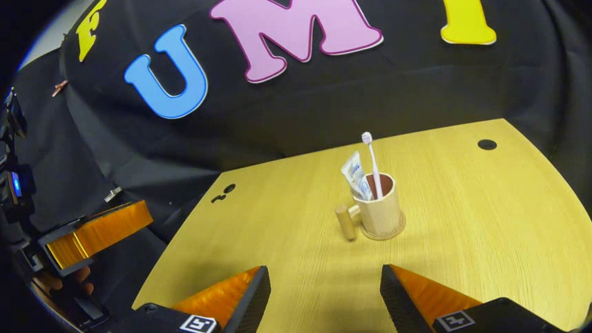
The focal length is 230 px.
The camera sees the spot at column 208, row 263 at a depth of 504 millimeters.
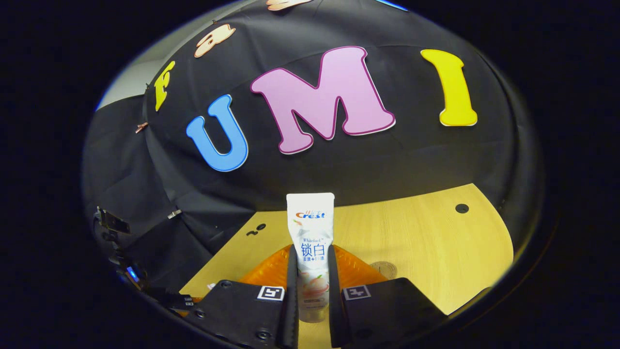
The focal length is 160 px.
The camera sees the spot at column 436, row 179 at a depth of 435 millimeters.
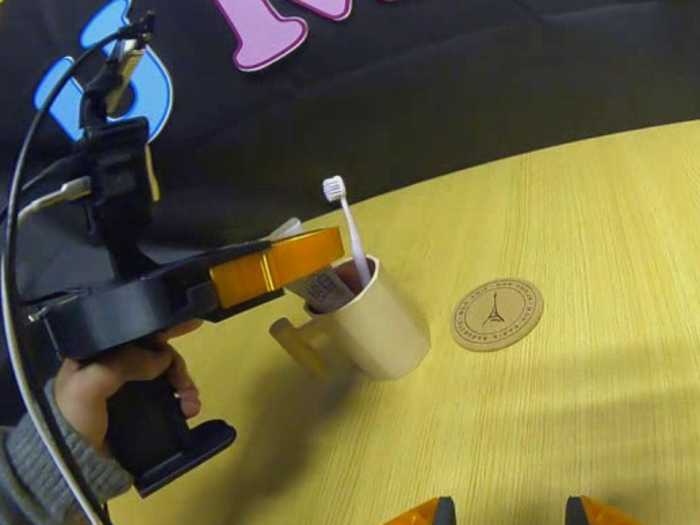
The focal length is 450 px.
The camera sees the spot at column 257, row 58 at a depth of 553 millimeters.
